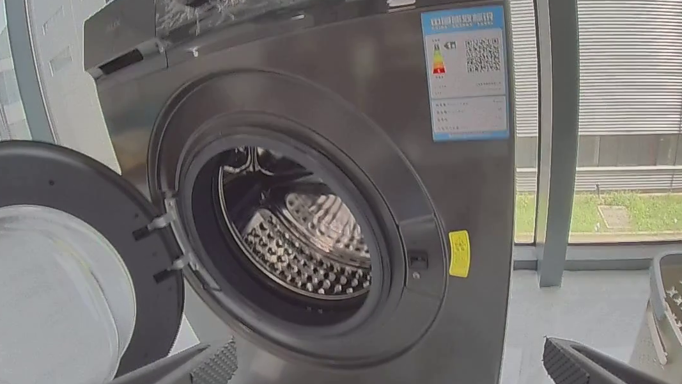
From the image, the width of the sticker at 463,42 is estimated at 6.5 cm.
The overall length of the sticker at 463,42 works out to 10.9 cm.
